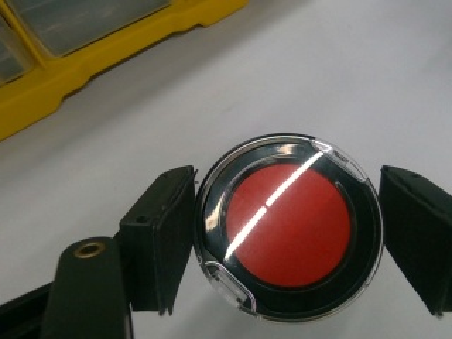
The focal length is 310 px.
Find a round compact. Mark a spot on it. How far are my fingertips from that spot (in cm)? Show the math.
Where the fingertips would meet: at (280, 190), depth ≈ 11.4 cm
Round compact: at (288, 243), depth ≈ 8.2 cm
Forward = object depth - fingertip depth = 8.2 - 11.4 = -3.2 cm
Right of the fingertips ≈ 0.0 cm
Down from the fingertips ≈ 1.2 cm
Distance = √(forward² + right² + down²) = √((-3.2)² + 0.0² + 1.2²) = 3.4 cm
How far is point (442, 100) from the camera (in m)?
0.24
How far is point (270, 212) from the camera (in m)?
0.09
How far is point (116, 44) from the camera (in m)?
0.22
